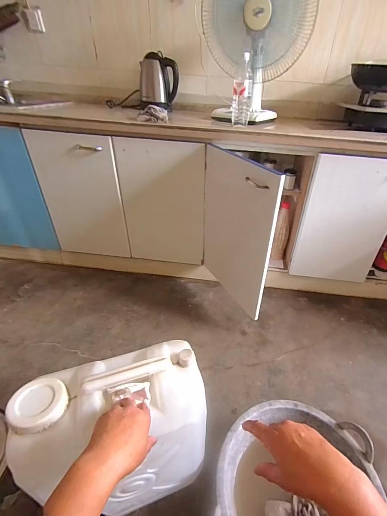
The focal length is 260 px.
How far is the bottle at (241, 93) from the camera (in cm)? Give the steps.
Edge pixels: (245, 51), (239, 126)
Actual size ≈ 26.9 cm
Size in the image = sqrt((245 - 239)^2 + (126 - 51)^2) = 75 px
Depth = focal length * actual size / size in the image = 260 * 26.9 / 75 = 93.3 cm
